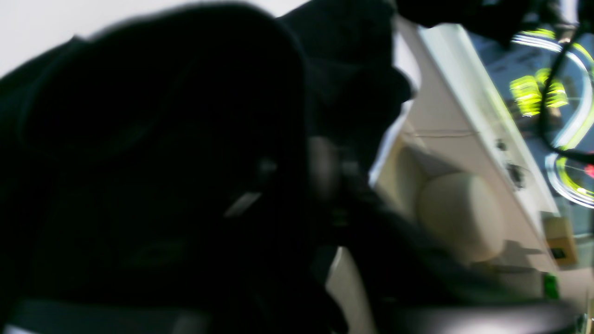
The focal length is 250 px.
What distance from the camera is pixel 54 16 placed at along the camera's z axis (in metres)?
0.139
